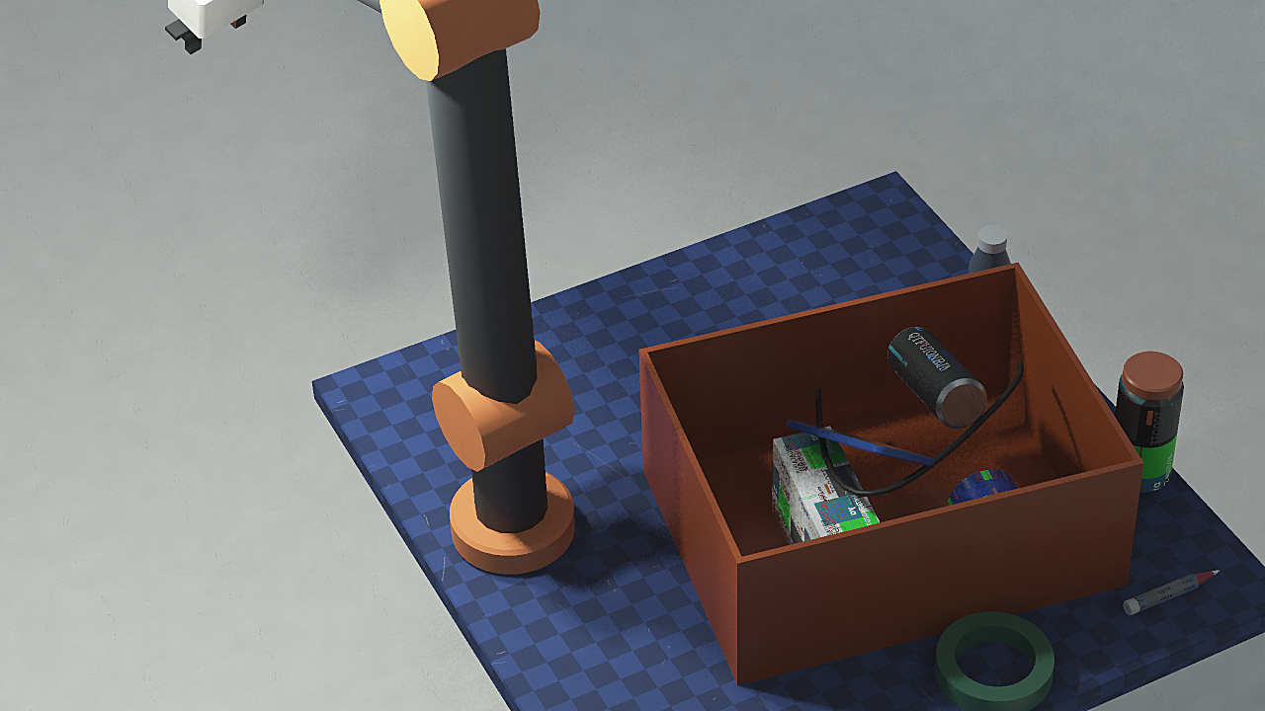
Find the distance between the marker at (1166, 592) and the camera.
273 cm
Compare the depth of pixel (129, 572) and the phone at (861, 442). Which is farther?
Pixel (129, 572)
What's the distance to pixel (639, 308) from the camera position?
307 cm
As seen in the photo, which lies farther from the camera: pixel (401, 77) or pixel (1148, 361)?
Pixel (401, 77)
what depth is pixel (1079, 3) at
495 cm
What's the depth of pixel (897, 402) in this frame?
292 cm
